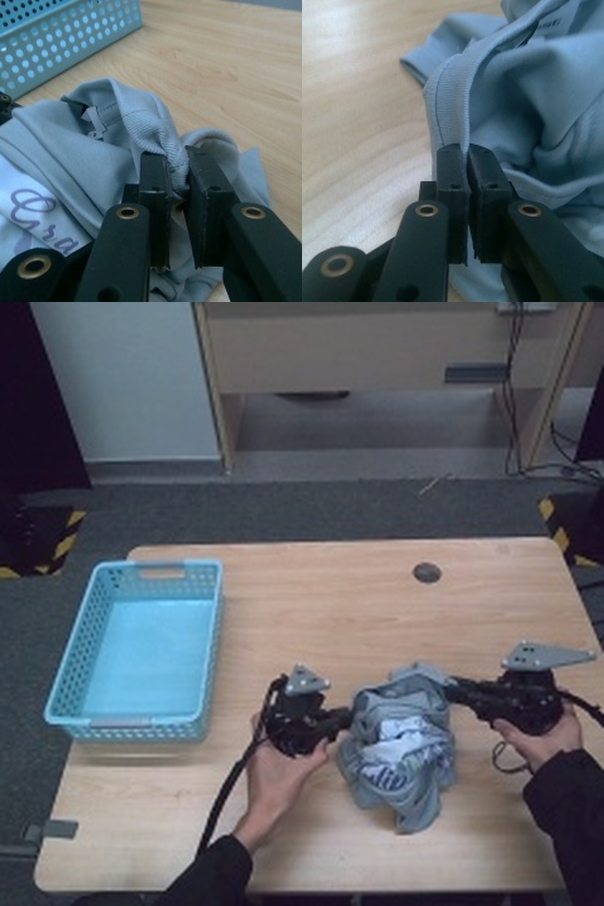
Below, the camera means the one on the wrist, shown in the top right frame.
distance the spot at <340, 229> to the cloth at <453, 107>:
8.9 cm.
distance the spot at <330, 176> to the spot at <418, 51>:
12.3 cm.
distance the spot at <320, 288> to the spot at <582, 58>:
10.2 cm.
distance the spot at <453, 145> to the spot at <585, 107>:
4.9 cm.
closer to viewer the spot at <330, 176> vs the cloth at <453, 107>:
The cloth at <453, 107>.
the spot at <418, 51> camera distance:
21.7 cm.
